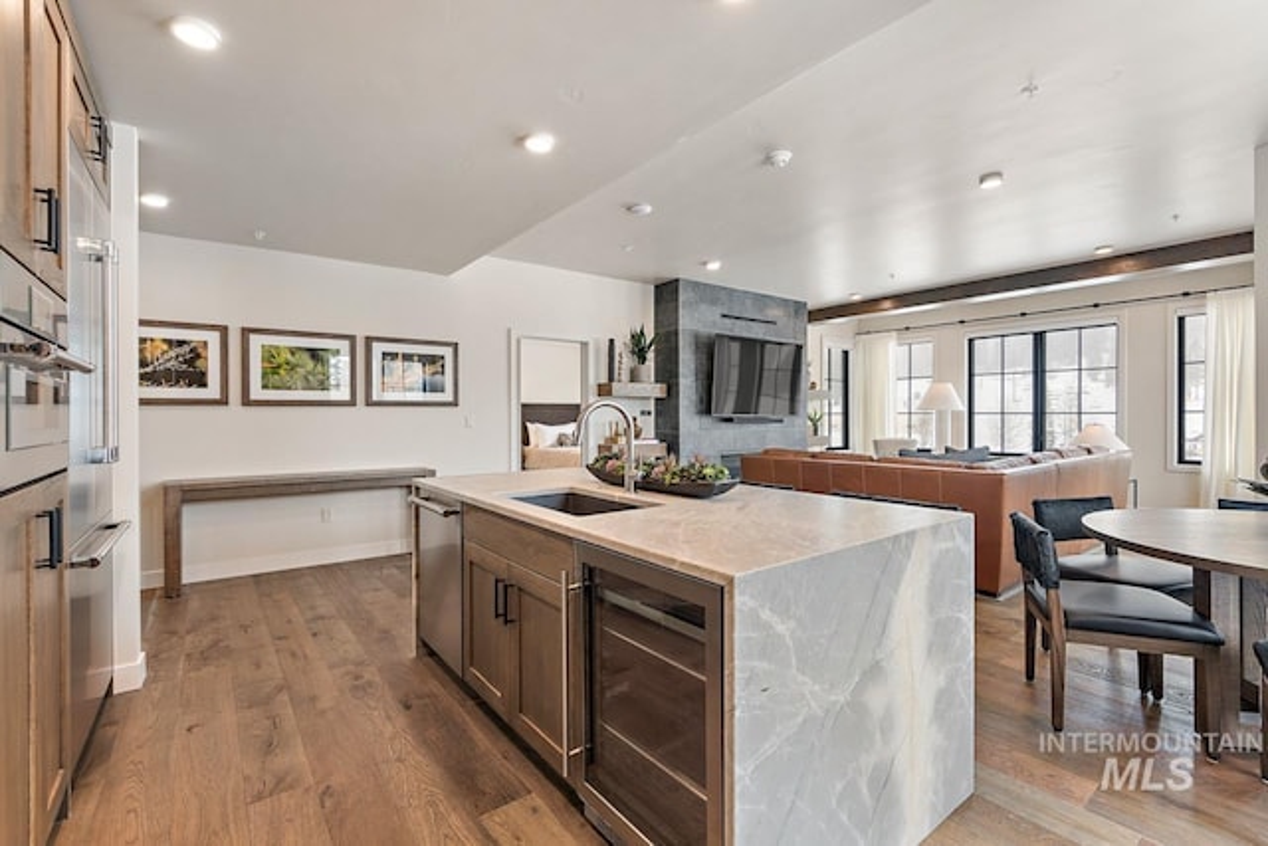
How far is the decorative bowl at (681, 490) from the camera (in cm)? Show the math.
Endpoints: (635, 487), (734, 487)
Physical size ≈ 37.4 cm
Size in pixels = 734 - 635 = 99 px
Focal length ≈ 600 px
Distance from the camera = focal length · physical size / size in pixels = 600 · 37.4 / 99 = 226.7 cm
